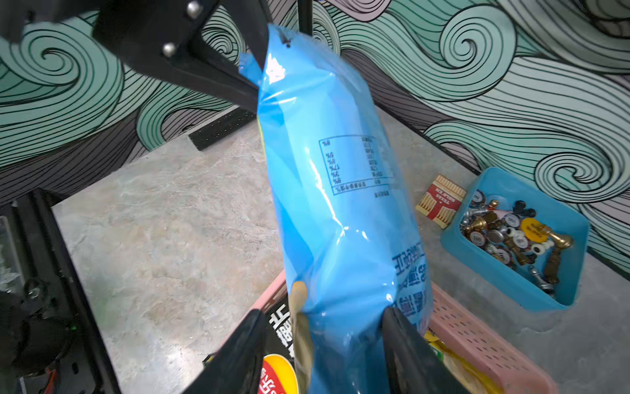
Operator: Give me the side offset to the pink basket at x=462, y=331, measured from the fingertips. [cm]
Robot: right by 21.1 cm
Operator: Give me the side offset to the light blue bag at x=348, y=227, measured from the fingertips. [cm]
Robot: right by 1.1 cm
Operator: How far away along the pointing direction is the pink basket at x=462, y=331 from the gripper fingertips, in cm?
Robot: 15.0 cm
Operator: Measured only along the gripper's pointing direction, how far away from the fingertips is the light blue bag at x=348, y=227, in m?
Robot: 0.014 m
